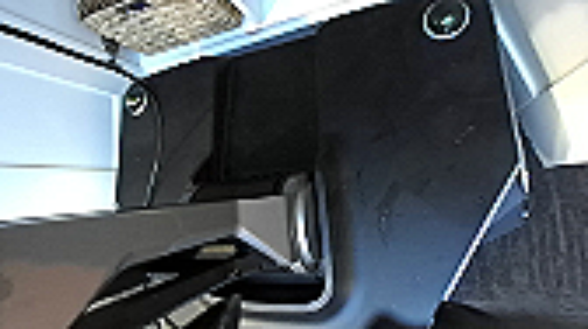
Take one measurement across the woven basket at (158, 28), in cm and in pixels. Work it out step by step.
True span: about 30.3 cm
Edge pixels: (92, 28), (229, 28)
Apparent span = 229 - 92 = 137 px
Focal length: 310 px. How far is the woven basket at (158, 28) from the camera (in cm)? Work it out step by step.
Distance from the camera = focal length * true span / apparent span = 310 * 30.3 / 137 = 68.6 cm
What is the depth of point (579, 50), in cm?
32.3
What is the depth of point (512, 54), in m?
0.451
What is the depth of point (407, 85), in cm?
39.9
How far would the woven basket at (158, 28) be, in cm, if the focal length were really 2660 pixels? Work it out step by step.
Distance from the camera = focal length * true span / apparent span = 2660 * 30.3 / 137 = 588.3 cm
